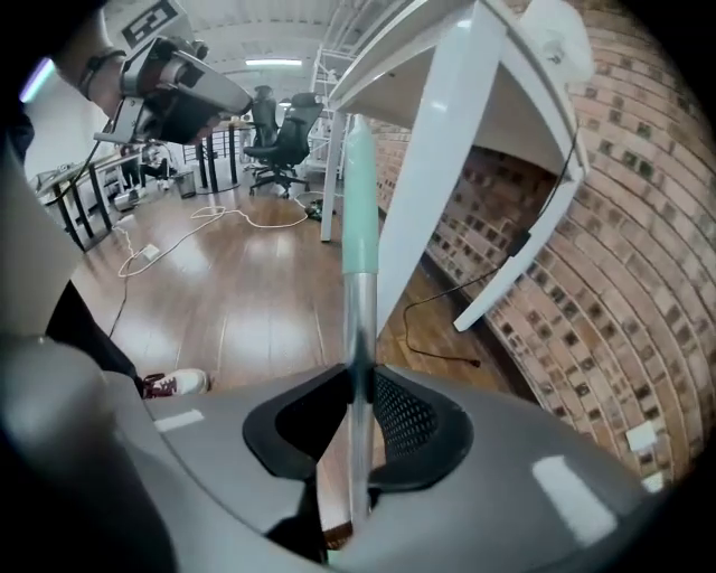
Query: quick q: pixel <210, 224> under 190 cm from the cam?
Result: yes
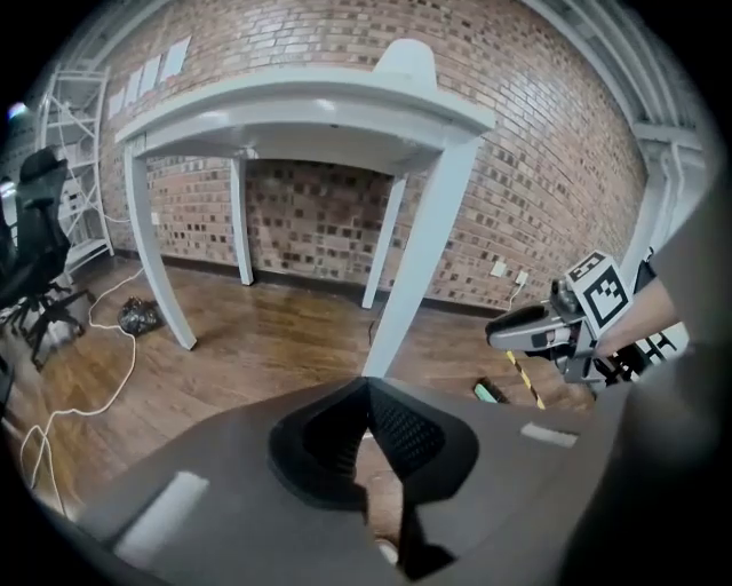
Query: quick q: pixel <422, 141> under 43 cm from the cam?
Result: yes
